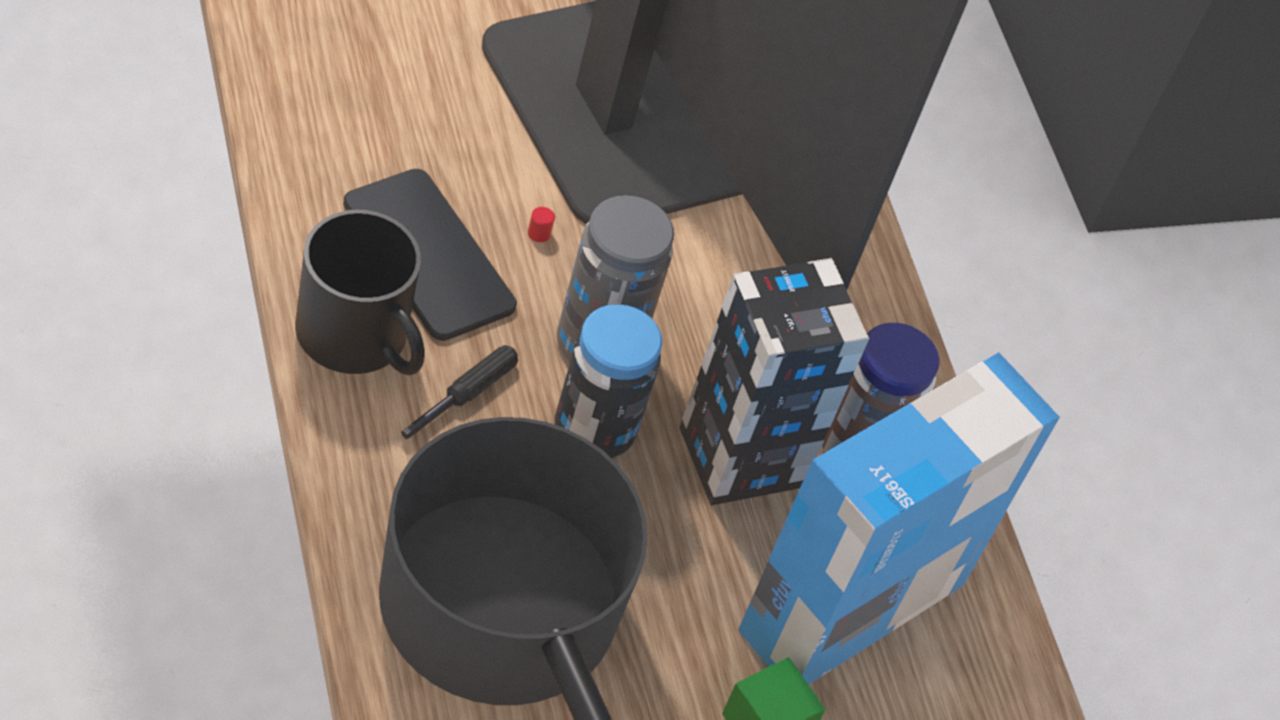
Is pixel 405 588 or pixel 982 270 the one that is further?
pixel 982 270

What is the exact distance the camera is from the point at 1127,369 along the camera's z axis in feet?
9.90

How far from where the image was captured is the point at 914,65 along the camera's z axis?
150.6 cm

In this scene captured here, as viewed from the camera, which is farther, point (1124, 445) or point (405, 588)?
point (1124, 445)

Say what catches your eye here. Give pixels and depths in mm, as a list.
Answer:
- jar (610, 377): 1641 mm
- mug (359, 271): 1757 mm

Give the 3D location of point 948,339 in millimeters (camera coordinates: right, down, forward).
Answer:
(385, -26, 2993)

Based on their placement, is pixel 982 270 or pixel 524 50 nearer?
pixel 524 50

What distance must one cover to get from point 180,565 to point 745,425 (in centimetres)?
113.6

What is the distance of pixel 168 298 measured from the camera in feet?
9.21

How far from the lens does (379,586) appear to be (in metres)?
1.62

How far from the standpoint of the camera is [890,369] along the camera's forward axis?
5.478 feet

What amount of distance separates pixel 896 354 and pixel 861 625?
0.640 ft

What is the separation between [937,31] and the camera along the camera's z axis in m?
1.47

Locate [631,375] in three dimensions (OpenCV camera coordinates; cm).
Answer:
(-0.6, 1.1, 163.9)

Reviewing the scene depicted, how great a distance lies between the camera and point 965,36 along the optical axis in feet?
10.89

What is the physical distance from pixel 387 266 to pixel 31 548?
3.278 feet

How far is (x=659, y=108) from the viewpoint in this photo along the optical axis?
6.306ft

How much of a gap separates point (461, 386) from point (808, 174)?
0.29 metres
